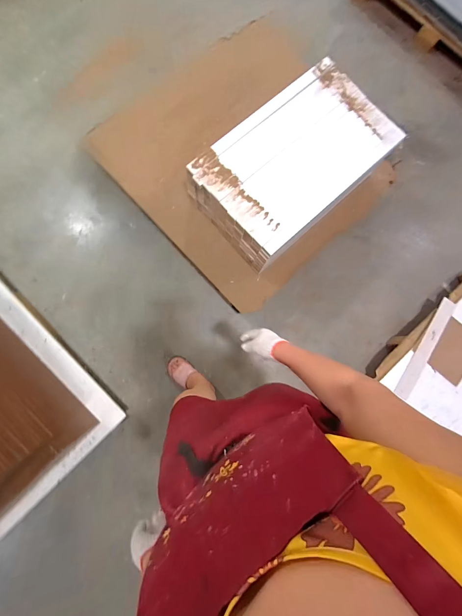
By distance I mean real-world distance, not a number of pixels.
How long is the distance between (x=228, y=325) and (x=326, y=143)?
87.6 centimetres

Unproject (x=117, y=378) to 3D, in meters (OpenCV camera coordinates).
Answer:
(-0.518, 0.321, 1.264)

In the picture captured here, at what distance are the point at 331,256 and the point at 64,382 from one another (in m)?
1.368

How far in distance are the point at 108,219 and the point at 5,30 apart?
1258 millimetres

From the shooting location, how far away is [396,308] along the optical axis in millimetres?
1438

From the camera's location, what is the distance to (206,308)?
1291mm

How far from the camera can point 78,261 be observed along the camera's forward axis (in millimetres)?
1333

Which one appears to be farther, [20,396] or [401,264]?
[401,264]

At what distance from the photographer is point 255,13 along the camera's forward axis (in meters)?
1.485

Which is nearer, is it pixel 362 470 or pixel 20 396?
pixel 362 470

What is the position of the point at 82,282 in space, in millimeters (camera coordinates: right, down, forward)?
(-704, -122, 1310)

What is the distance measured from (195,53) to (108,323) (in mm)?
1470

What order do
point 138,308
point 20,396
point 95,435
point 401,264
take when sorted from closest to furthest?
point 20,396, point 95,435, point 138,308, point 401,264

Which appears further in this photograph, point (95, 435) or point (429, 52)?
point (429, 52)

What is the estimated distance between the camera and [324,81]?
1.157 metres

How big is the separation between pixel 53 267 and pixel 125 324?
0.446 meters

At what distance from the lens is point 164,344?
1295 mm

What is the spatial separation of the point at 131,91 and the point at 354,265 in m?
1.426

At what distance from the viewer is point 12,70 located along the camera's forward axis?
4.717 feet

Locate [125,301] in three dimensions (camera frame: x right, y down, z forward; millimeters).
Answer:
(-495, -31, 1304)

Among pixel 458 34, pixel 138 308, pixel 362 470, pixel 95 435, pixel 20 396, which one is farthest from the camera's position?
pixel 458 34

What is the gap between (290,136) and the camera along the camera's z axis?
1133 millimetres

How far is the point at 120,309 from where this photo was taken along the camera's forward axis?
4.274 feet
